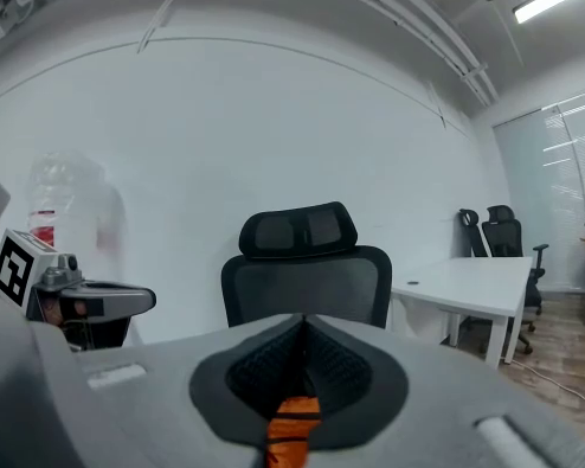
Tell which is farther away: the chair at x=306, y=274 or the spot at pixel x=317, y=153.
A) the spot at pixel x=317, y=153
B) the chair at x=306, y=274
A) the spot at pixel x=317, y=153
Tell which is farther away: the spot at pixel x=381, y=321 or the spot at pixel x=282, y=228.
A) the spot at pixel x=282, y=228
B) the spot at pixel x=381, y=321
A) the spot at pixel x=282, y=228
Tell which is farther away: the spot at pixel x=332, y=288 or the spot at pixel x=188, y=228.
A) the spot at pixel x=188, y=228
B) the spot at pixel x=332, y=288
A) the spot at pixel x=188, y=228
